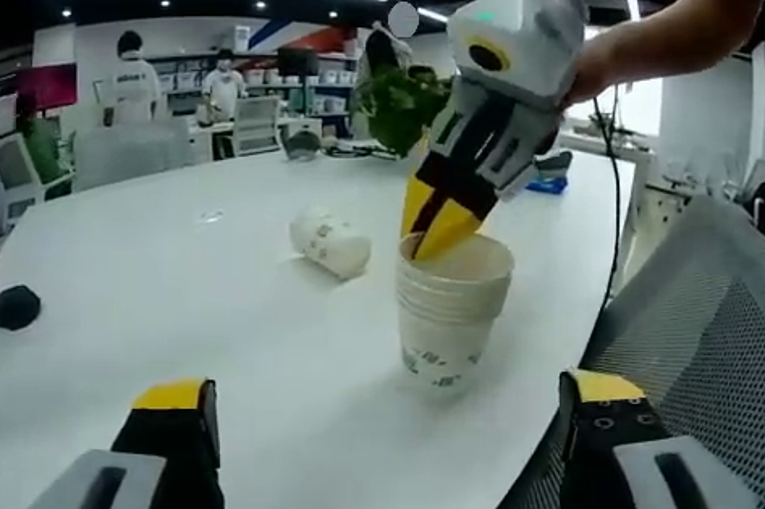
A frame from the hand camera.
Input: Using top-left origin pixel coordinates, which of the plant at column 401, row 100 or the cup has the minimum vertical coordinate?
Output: the plant
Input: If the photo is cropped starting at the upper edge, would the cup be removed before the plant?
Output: no
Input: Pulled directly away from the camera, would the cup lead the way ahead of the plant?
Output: no
